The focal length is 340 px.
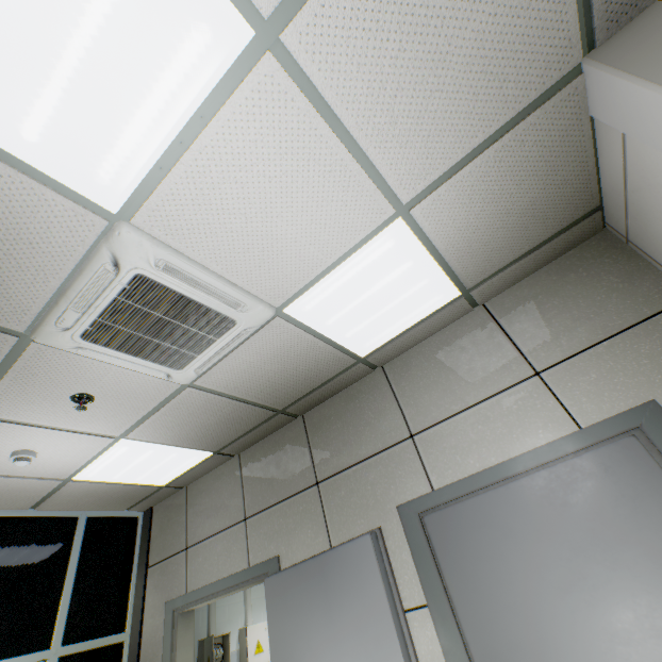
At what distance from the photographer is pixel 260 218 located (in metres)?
1.72

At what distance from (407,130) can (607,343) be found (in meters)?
1.79

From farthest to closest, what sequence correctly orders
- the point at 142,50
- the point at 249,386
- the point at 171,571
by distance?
the point at 171,571, the point at 249,386, the point at 142,50

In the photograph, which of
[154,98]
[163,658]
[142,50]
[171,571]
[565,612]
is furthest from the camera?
[171,571]

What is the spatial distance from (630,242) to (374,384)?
2.08m

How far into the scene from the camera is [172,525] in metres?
4.14

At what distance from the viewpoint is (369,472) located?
2792 mm

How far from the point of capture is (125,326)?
198 cm

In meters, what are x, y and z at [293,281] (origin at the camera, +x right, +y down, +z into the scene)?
(-0.23, -0.30, 2.09)

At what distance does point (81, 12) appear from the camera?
1.05 metres

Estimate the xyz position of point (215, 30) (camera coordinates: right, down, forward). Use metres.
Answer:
(-0.39, -1.02, 1.15)

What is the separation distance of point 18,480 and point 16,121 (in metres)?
3.41

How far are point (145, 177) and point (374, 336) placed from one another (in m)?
1.85

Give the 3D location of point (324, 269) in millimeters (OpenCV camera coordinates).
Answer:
(-42, -373, 2072)

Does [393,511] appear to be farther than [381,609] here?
Yes

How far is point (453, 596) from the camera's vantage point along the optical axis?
2105 mm

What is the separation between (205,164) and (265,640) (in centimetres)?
582

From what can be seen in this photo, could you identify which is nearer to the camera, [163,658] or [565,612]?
[565,612]

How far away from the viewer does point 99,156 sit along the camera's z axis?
4.46 ft

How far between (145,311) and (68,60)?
1.14 m

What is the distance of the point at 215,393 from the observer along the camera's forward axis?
2.85 metres

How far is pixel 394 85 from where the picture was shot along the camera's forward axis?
4.58ft
